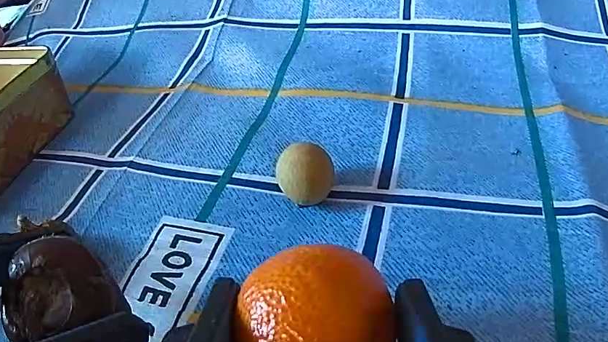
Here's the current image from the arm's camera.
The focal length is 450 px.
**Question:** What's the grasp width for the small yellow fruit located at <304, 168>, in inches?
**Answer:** about 1.0 in

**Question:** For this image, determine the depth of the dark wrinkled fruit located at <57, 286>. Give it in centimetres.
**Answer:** about 11.5 cm

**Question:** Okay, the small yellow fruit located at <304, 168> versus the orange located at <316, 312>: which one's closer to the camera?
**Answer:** the orange

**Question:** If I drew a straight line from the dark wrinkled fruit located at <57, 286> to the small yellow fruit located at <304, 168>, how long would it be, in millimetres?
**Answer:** about 112 mm

